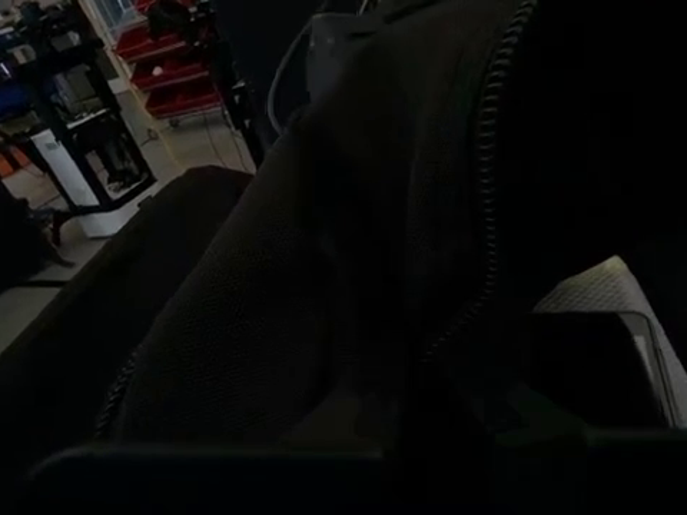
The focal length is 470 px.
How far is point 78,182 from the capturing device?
312.3 centimetres

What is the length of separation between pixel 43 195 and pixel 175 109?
5.280 feet

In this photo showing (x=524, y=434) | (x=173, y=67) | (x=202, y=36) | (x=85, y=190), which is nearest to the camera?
(x=524, y=434)

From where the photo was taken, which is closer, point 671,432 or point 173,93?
point 671,432

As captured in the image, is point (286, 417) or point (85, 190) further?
point (85, 190)

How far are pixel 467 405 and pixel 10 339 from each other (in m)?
2.996

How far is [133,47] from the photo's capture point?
4.574m

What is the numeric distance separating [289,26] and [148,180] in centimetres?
241.7

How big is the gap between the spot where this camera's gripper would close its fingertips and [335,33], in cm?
30.7

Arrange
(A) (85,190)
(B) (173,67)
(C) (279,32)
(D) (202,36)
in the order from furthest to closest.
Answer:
(B) (173,67)
(A) (85,190)
(D) (202,36)
(C) (279,32)

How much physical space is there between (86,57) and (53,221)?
4.056 feet

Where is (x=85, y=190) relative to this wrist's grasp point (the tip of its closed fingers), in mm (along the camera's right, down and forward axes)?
(-1741, -465, 3039)

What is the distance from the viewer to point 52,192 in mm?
3631

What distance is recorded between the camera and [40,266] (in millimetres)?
3140

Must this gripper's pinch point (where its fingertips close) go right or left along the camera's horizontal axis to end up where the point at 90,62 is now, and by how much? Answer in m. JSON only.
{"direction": "left", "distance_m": 1.567}

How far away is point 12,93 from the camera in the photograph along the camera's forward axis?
3204mm

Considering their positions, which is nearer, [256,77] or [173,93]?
[256,77]

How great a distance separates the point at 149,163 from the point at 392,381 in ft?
13.175

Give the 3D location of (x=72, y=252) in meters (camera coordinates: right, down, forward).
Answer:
(-1.868, -0.034, 3.241)

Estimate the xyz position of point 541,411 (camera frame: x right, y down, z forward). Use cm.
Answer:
(2.7, 2.1, 6.2)

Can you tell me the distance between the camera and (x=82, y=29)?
109.97 inches

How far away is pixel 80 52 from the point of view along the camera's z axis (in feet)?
9.242

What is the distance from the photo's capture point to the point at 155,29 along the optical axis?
88.45 inches

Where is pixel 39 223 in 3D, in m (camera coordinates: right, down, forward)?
(-2.195, -0.242, 3.401)

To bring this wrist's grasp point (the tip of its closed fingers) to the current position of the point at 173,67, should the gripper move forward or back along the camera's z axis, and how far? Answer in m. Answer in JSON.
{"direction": "forward", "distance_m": 4.610}

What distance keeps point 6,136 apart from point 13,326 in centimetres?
149.3

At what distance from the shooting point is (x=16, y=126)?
3.407 metres
